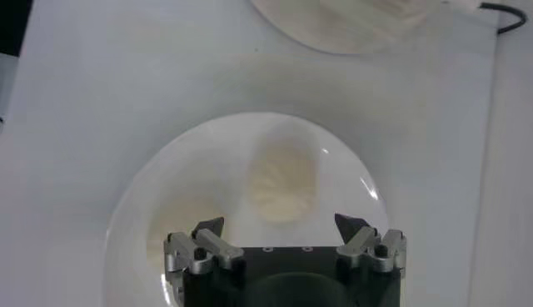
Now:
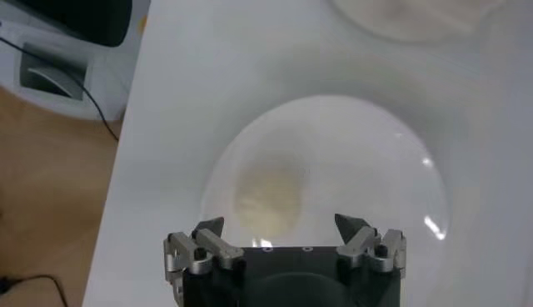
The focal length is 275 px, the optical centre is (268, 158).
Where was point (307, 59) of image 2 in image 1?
[232, 72]
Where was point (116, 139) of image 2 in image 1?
hidden
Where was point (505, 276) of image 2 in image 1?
[450, 289]
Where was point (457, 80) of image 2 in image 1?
[391, 92]
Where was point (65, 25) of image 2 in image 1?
out of view
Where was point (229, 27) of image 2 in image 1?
[138, 36]
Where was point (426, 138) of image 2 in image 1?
[365, 153]
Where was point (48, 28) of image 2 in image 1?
out of view
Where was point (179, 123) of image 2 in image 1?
[77, 150]
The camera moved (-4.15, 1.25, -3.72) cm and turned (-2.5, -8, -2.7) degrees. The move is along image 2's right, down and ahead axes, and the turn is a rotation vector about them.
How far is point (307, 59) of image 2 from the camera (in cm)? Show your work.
Match in image 1: (232, 72)
Lens distortion: small
With the camera's turn undone = (232, 72) rotated by (2.5, 8, 2.7) degrees = (275, 59)
Shift in x = 275 − 307 = -32 px
Pixels from centre = 275 − 268 = 7 px
Depth = (focal length × move right − pixels from centre × move ahead) ÷ shift = (275 × (-4.15) − 7 × (-3.72)) ÷ (-32) = (-1141.25 − (-26.04)) ÷ (-32) = -1115.21 ÷ (-32) = 34.9 cm
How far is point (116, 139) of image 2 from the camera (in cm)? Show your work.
Match in image 1: hidden, so can't triangulate
Depth ≈ 101.7 cm
